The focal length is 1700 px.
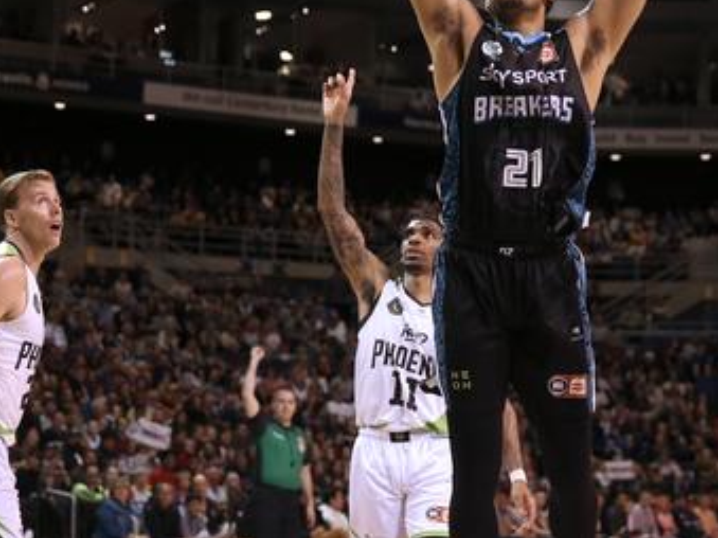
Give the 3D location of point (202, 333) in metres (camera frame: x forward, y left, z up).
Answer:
(26.37, 2.44, -1.01)

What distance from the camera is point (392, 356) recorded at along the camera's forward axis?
6468 millimetres

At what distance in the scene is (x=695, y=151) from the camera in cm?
3906

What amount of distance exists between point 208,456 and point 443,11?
49.1 feet

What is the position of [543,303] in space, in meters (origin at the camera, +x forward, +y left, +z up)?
(5.02, -0.54, -0.10)

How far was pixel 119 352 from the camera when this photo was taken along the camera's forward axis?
76.5 feet

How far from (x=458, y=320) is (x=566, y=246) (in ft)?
1.32

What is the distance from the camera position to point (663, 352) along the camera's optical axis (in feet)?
107

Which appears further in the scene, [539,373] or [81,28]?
[81,28]

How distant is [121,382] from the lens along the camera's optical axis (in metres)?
21.8

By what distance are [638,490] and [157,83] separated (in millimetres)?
13962

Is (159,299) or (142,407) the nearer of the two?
(142,407)

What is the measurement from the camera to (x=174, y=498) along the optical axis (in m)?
17.2

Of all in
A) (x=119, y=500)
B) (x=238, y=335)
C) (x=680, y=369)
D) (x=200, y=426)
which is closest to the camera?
(x=119, y=500)

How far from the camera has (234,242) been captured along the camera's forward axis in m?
34.0

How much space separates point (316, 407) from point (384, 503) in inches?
665

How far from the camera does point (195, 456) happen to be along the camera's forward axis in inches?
772

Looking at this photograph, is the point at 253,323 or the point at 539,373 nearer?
the point at 539,373

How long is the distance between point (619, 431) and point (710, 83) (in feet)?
53.0

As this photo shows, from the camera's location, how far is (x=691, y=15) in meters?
38.9

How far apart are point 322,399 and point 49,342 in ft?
12.8

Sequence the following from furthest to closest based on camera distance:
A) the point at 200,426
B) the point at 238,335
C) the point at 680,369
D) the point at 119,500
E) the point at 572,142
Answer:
the point at 680,369
the point at 238,335
the point at 200,426
the point at 119,500
the point at 572,142

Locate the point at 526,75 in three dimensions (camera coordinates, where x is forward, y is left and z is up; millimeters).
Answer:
(5059, -496, 574)
